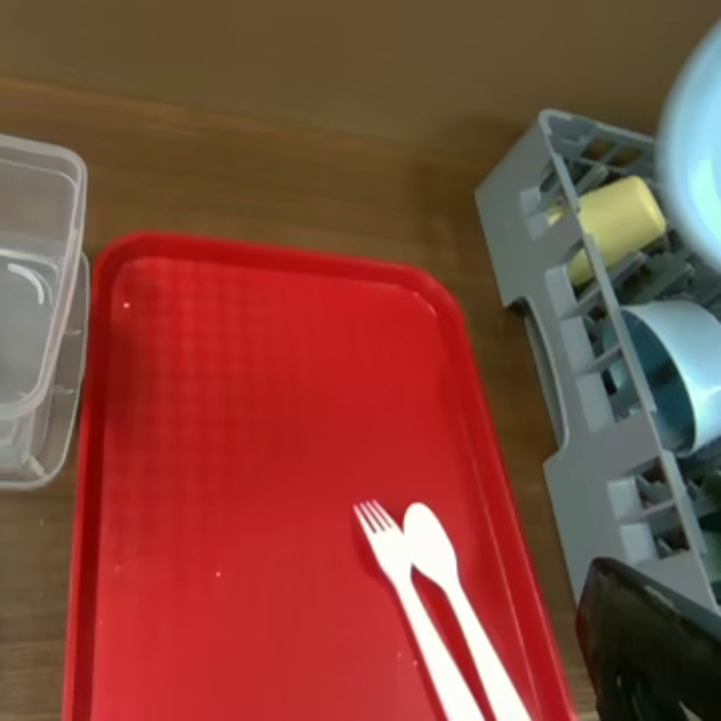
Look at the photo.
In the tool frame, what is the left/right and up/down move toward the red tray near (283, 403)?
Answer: 1.2 cm to the right; 15.9 cm down.
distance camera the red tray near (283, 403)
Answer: ~46.4 cm.
